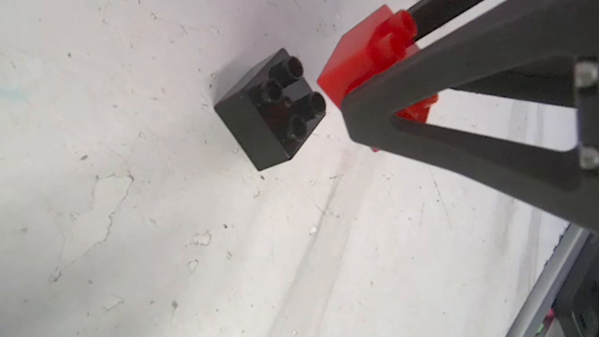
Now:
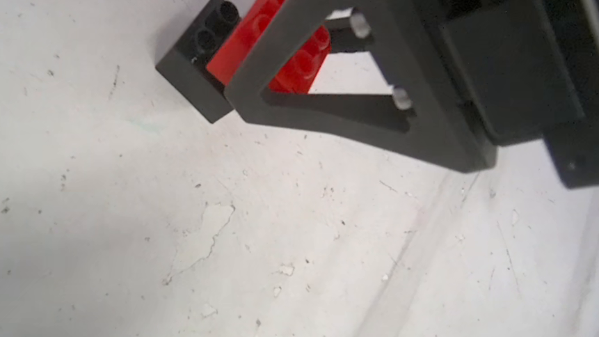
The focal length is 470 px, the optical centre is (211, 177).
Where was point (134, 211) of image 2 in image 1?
[3, 199]
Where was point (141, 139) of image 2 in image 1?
[3, 110]
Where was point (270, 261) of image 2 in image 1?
[182, 233]
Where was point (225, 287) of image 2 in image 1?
[130, 271]
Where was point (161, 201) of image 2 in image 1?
[38, 182]
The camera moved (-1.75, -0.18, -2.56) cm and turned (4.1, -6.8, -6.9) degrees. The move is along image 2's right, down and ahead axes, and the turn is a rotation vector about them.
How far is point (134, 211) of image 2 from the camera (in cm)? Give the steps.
Match in image 1: (3, 199)
Lens distortion: small
With the camera's turn undone = (3, 199) rotated by (-4.1, 6.8, 6.9) degrees = (63, 210)
Disparity in x = 63 − 134 = -71 px
Pixels from centre = 63 − 211 = -148 px
Depth = (focal length × move right − pixels from centre × move ahead) / disparity = (470 × (-1.75) − (-148) × (-2.56)) / (-71) = (-822.5 − 378.88) / (-71) = -1201.38 / (-71) = 16.9 cm
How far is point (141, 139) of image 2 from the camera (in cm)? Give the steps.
Match in image 1: (3, 110)
Lens distortion: small
With the camera's turn undone = (3, 110) rotated by (-4.1, 6.8, 6.9) degrees = (75, 126)
Disparity in x = 75 − 141 = -66 px
Pixels from centre = 75 − 211 = -136 px
Depth = (focal length × move right − pixels from centre × move ahead) / disparity = (470 × (-1.75) − (-136) × (-2.56)) / (-66) = (-822.5 − 348.16) / (-66) = -1170.66 / (-66) = 17.7 cm
